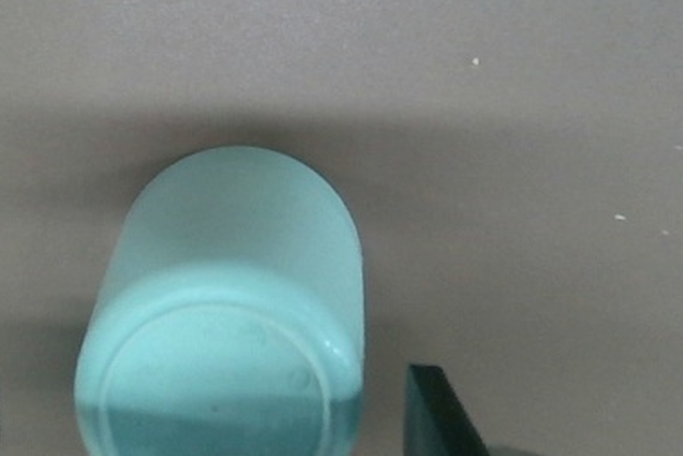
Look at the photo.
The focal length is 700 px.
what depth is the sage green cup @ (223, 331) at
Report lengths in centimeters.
Approximately 12.9 centimeters

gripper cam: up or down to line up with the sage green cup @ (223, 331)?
Up

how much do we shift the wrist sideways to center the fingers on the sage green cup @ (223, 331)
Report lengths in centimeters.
Right: 0.5 centimeters

